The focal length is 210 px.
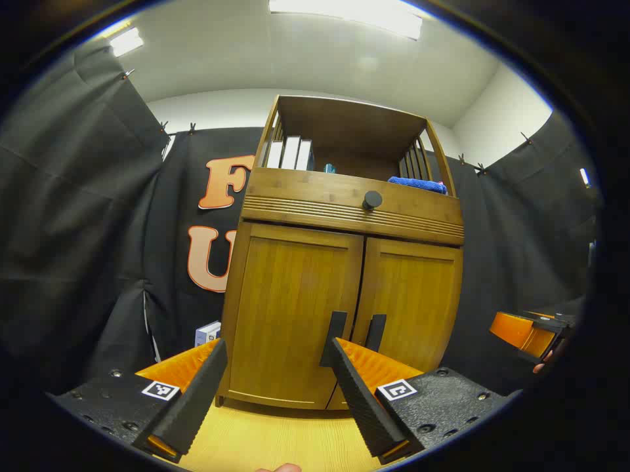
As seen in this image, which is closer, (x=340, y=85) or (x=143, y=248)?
(x=143, y=248)

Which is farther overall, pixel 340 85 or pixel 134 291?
pixel 340 85

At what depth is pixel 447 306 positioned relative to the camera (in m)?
0.42

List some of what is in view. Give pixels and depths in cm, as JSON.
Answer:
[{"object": "wooden shoe cabinet", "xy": [350, 190], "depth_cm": 47.6}, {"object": "blue cloth", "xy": [418, 185], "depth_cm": 52.0}, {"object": "small white box", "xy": [208, 332], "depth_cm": 48.8}]

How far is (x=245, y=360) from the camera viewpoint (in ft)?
1.22

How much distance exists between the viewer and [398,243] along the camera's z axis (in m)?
0.45

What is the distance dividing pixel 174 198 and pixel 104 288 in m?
0.62

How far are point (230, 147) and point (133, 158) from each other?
52.2 centimetres

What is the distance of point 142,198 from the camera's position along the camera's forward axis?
2.573 feet

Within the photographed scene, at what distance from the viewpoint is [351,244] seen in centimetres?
44.6

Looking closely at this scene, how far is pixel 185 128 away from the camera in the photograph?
3.325 ft

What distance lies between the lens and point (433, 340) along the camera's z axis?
402 mm

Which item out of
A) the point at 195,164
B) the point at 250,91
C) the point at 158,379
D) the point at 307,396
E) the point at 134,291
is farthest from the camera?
the point at 250,91

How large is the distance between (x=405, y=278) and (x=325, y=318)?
203mm

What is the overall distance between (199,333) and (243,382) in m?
0.22

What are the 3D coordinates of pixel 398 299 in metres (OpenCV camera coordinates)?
(0.193, 0.157, 0.429)

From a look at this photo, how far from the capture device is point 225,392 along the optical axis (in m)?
0.35

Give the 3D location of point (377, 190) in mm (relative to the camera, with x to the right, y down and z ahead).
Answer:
(150, -121, 476)
